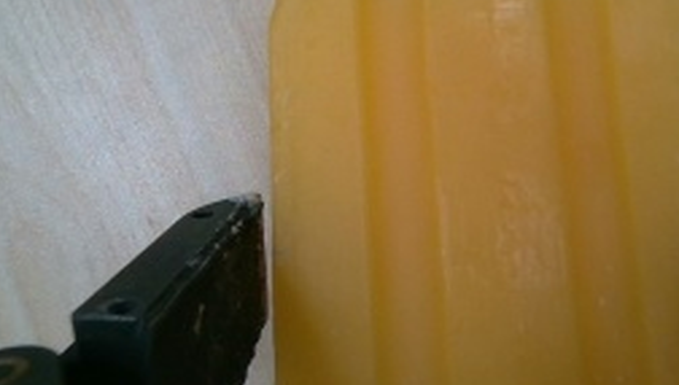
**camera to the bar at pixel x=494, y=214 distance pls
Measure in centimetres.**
7.7 centimetres

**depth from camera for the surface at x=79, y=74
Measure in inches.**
5.2 inches

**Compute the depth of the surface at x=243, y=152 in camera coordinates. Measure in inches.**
4.9 inches

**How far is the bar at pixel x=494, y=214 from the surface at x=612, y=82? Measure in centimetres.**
3.6 centimetres

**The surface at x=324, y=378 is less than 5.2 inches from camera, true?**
yes

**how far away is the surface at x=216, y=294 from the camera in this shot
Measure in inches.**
3.1 inches

